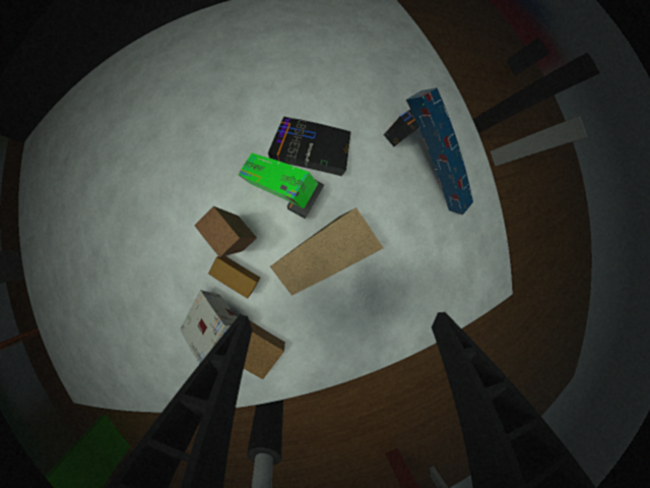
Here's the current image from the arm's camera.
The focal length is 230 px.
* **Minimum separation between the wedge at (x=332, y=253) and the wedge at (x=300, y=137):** 73 mm
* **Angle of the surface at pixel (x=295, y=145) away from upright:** 68 deg
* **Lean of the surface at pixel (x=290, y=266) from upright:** 53 deg
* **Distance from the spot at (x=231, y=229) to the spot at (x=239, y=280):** 114 mm
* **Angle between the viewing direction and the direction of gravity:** 7 deg
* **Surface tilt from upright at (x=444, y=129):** 65 deg
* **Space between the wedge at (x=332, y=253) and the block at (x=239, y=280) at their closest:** 24 mm
